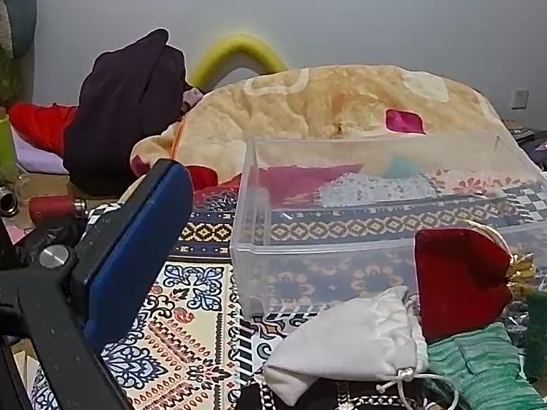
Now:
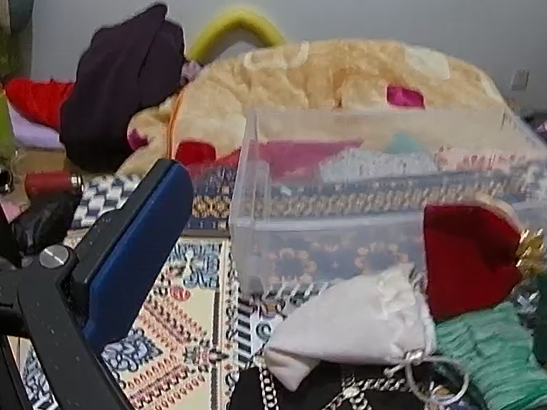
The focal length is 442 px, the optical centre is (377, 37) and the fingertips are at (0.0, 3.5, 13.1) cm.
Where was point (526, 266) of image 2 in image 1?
[516, 287]
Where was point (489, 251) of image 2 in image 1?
[479, 274]
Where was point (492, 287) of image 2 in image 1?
[482, 308]
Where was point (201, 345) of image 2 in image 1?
[204, 364]
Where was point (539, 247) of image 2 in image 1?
[529, 268]
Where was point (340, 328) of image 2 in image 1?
[336, 347]
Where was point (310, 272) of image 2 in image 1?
[308, 295]
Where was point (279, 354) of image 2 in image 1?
[278, 371]
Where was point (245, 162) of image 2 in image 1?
[245, 188]
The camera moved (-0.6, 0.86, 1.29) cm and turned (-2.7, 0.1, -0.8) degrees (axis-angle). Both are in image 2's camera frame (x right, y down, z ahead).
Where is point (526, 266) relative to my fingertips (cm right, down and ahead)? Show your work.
Match in image 1: (516, 287)
Lens distortion: large, but it mostly cancels out here
With the camera's turn undone = (516, 287) rotated by (2.7, -0.1, 0.8) degrees = (508, 262)
Parallax in x = 508 − 526 = -18 px
Pixels from centre = 508 − 377 = 131 px
Depth = (focal length × move right − pixels from centre × move ahead) ÷ parallax = (442 × (-0.6) − 131 × 1.29) ÷ (-18) = (-265.2 − 168.99) ÷ (-18) = -434.19 ÷ (-18) = 24.1 cm
Right of the camera ≈ 9.4 cm
Down from the camera ≈ 14.4 cm
Offset = (right, down, depth) − fingertips = (9.4, 14.4, 24.1) − (0.0, 3.5, 13.1) = (9.4, 10.9, 11.0) cm
Between the fingers? no
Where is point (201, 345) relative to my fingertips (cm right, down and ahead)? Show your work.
Match in image 1: (204, 364)
Lens distortion: too large to triangulate
Estimated depth ≈ 21.4 cm
Right of the camera ≈ -11.2 cm
Down from the camera ≈ 19.6 cm
Offset = (right, down, depth) − fingertips = (-11.2, 19.6, 21.4) − (0.0, 3.5, 13.1) = (-11.2, 16.1, 8.3) cm
Between the fingers? no
